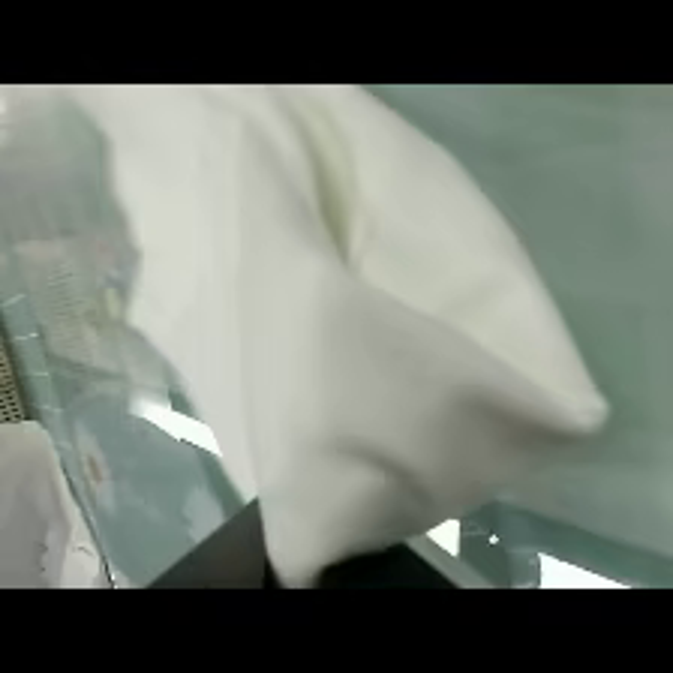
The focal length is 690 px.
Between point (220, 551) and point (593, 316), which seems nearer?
point (220, 551)

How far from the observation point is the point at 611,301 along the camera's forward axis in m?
0.203

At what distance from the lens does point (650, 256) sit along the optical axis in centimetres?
19.0

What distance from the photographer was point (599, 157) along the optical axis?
7.59 inches

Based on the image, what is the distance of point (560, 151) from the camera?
0.662 feet

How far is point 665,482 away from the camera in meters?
0.206

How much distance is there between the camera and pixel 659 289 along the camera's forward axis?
7.49 inches

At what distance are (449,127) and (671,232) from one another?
8.2 centimetres

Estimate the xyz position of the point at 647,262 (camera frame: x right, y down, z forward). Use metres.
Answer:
(0.098, -0.031, 0.191)

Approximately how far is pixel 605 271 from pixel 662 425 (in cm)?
4.8

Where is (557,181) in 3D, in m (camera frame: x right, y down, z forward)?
(0.079, -0.057, 0.205)

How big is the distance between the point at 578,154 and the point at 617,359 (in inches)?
2.40

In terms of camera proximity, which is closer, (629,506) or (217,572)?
(217,572)

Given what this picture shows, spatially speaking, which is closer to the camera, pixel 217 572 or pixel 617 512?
pixel 217 572

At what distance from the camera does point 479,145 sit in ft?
0.736

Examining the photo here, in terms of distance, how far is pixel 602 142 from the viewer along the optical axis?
0.191 meters

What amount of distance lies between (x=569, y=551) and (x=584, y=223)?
4.45 inches

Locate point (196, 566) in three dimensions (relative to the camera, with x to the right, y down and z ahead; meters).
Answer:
(-0.019, 0.038, 0.138)

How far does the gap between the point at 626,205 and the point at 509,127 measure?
0.045 meters

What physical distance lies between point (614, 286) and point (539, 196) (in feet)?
0.117

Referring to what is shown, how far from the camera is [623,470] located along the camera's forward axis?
216 millimetres
